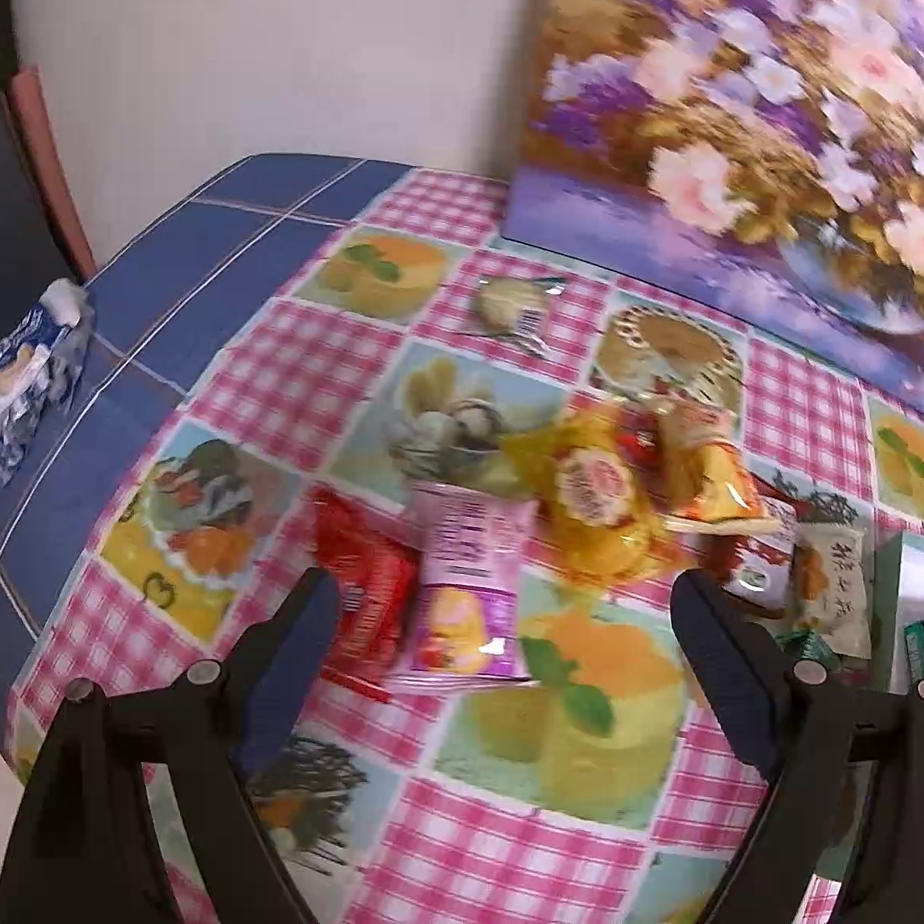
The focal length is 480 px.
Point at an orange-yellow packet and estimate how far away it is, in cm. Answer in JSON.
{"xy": [610, 538], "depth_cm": 22.0}
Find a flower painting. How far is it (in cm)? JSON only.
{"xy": [762, 98], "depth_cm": 25.0}
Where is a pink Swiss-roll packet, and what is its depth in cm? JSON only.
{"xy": [472, 535], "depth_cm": 21.9}
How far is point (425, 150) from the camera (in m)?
0.48
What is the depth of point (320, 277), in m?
0.37
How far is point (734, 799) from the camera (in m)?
0.18
